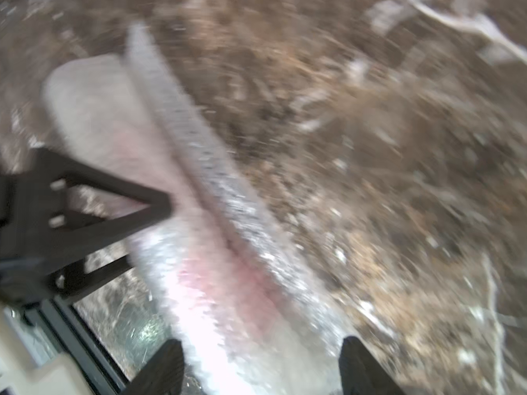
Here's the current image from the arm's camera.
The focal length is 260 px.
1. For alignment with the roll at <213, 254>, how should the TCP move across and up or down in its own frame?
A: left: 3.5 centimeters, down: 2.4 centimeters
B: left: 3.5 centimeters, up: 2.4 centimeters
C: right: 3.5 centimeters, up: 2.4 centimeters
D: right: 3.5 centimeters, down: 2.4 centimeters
A
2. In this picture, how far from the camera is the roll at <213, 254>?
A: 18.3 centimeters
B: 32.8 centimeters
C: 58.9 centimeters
A
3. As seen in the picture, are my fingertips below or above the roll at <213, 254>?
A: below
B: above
A
